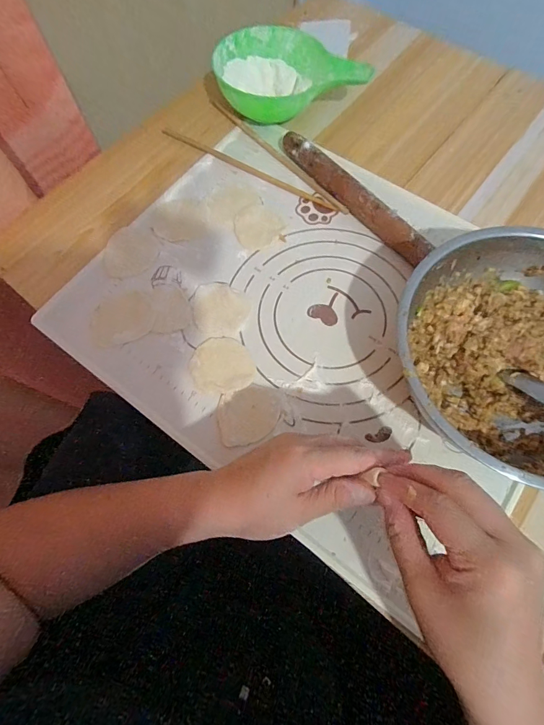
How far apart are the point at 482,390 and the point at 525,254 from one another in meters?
0.14

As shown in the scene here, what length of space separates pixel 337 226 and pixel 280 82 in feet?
0.84

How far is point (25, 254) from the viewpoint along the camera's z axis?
43.8cm

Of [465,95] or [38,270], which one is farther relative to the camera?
[465,95]

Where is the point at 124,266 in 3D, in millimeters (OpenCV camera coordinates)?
(-172, -112, 426)

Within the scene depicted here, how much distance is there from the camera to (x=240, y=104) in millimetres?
446

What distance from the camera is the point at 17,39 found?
15.75 inches

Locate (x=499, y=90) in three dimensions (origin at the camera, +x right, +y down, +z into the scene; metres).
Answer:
(0.325, -0.389, 0.522)

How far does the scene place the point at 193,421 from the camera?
360 mm

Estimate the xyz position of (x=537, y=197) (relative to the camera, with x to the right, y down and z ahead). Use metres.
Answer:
(0.330, -0.205, 0.454)

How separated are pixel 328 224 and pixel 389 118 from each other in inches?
8.06

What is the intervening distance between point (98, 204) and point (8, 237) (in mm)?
114

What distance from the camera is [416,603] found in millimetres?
204

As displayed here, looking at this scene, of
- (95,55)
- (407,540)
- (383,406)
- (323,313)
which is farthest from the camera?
(95,55)

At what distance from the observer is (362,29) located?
57.7 centimetres

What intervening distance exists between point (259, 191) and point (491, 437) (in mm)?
379

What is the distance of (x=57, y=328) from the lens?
0.40 metres

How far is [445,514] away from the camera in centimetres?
19.6

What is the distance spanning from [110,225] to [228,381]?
0.25 meters

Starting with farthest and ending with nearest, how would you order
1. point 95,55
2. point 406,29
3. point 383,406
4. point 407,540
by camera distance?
1. point 95,55
2. point 406,29
3. point 383,406
4. point 407,540

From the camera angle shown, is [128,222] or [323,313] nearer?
[323,313]

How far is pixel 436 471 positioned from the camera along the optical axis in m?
0.22
